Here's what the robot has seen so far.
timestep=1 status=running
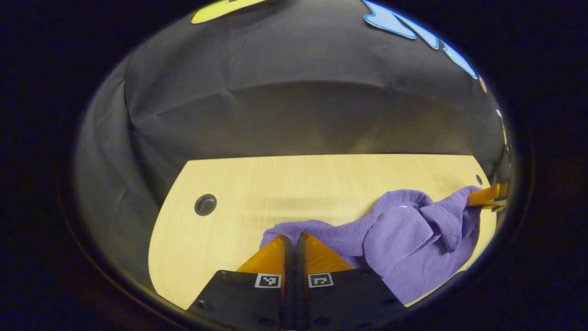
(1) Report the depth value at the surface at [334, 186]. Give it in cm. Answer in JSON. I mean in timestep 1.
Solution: {"answer_cm": 31}
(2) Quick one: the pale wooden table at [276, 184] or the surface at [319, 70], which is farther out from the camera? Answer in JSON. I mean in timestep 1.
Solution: {"answer": "pale wooden table at [276, 184]"}
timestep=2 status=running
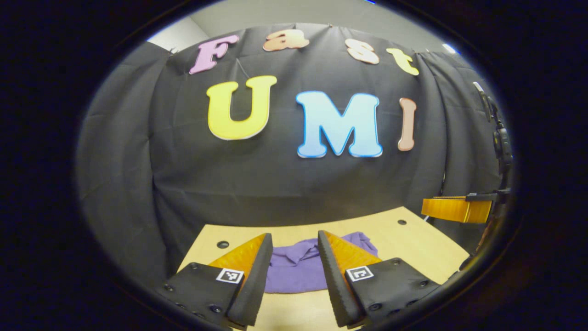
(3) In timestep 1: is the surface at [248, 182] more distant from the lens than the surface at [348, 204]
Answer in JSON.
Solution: {"answer": true}
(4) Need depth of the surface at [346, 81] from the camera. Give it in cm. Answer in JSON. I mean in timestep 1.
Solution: {"answer_cm": 22}
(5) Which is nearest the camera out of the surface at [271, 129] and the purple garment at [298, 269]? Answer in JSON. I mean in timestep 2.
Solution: {"answer": "purple garment at [298, 269]"}
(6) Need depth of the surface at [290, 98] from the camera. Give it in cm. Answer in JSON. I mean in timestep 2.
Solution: {"answer_cm": 60}
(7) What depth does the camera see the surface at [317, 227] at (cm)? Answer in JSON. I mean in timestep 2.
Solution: {"answer_cm": 68}
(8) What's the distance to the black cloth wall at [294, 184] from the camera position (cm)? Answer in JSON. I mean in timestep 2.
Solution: {"answer_cm": 68}
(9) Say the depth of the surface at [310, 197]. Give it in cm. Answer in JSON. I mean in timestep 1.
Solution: {"answer_cm": 30}
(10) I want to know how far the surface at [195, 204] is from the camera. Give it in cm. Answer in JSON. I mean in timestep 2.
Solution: {"answer_cm": 69}
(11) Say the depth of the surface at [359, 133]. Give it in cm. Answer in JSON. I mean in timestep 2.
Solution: {"answer_cm": 62}
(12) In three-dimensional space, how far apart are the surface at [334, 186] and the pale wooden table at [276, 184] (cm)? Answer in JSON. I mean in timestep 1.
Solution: {"answer_cm": 13}
